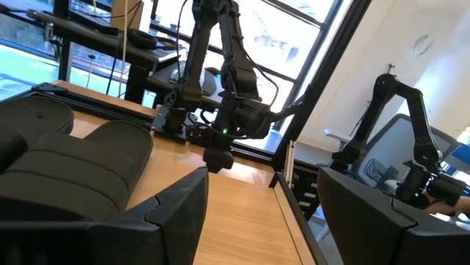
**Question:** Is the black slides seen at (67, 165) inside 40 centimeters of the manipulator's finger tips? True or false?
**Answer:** true

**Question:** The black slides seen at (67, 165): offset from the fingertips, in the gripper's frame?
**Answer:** left: 15.4 centimeters, down: 3.7 centimeters, forward: 8.1 centimeters

